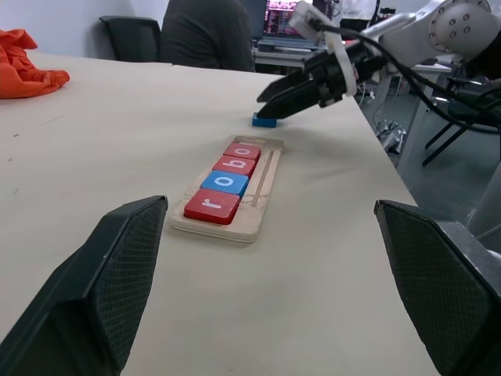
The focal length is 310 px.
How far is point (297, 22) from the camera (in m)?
0.311
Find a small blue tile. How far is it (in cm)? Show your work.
Position in the image: (220, 180)
Edge pixels: (207, 178), (246, 187)
Size in pixels = √((246 − 207)² + (187 − 178)²) = 40 px
Real size ≈ 3.1 cm
Depth = focal length × real size / size in pixels = 310 × 3.1 / 40 = 24.0 cm
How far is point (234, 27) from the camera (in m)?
0.981
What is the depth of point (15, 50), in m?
0.439
